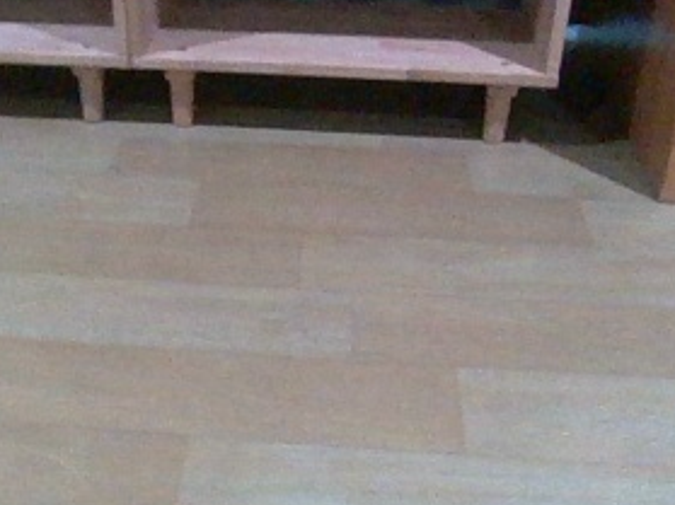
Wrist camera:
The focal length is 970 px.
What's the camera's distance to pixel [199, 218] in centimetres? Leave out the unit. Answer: 115.3
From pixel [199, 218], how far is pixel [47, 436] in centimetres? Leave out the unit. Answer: 39.2
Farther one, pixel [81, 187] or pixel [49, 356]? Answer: pixel [81, 187]
